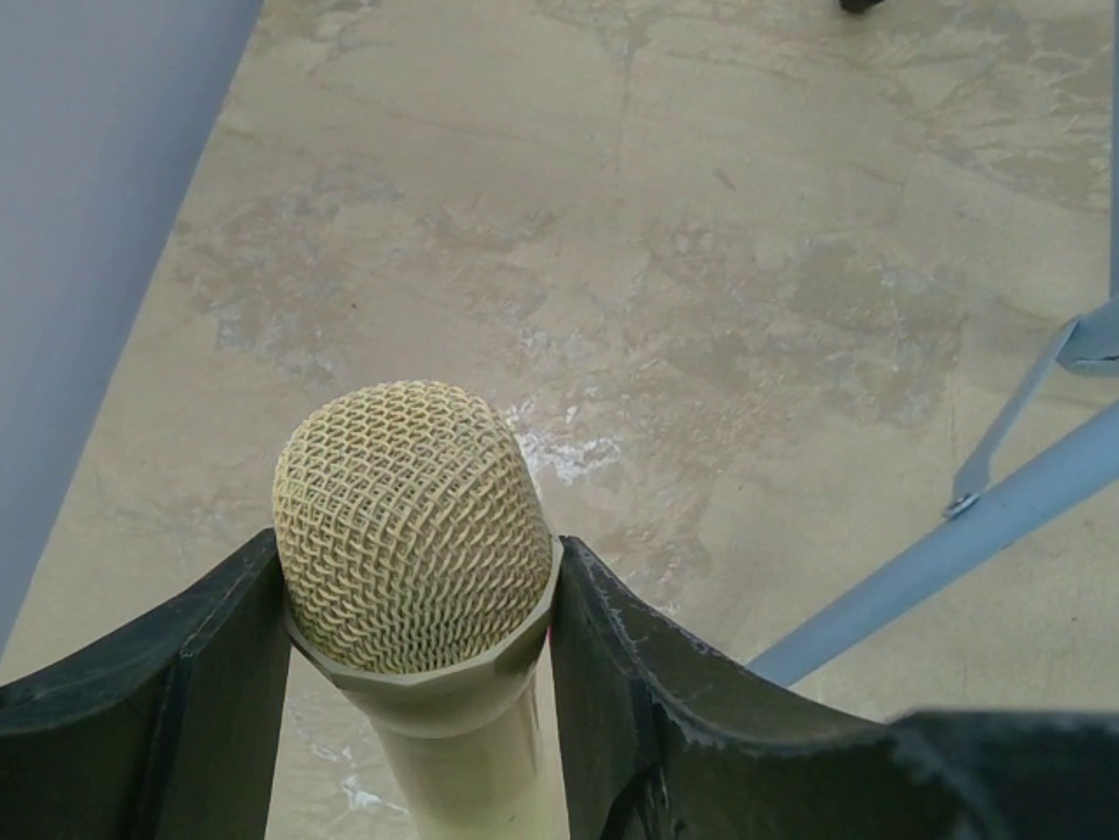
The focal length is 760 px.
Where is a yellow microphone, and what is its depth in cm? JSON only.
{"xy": [420, 552], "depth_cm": 11.4}
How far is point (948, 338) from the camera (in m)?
0.327
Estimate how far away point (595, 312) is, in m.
0.358
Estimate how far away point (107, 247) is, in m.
0.398
